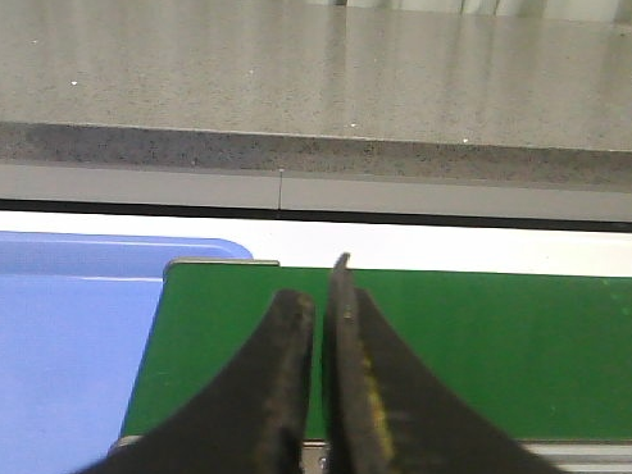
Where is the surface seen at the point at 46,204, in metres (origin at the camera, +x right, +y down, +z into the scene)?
(-0.265, -0.033, 0.626)

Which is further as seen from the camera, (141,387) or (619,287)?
(619,287)

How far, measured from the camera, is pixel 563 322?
413 millimetres

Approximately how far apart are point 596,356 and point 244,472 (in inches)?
14.64

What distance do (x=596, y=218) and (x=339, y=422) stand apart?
632mm

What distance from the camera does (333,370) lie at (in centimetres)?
9.8

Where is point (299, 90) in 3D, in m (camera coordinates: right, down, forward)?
(-0.019, -0.167, 0.706)

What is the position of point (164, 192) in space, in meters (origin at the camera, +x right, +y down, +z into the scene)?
(-0.150, -0.044, 0.626)

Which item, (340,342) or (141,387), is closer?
(340,342)

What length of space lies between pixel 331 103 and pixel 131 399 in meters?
0.419

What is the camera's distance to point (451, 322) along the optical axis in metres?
0.409

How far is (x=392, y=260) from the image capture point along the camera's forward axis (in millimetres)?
594

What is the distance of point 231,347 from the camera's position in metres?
0.379

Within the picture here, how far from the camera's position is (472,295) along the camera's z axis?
433 millimetres

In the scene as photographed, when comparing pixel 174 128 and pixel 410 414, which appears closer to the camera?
pixel 410 414

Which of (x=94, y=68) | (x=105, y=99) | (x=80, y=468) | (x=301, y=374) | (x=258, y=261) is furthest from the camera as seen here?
(x=94, y=68)

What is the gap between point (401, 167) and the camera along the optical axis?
61.2 cm

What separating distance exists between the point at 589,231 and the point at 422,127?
0.207m

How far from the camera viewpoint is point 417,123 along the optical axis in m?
0.640

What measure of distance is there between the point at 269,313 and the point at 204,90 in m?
0.612

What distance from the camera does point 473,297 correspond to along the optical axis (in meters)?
0.430

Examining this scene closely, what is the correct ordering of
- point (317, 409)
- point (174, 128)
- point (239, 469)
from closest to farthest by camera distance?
1. point (239, 469)
2. point (317, 409)
3. point (174, 128)

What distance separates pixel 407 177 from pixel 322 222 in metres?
0.098
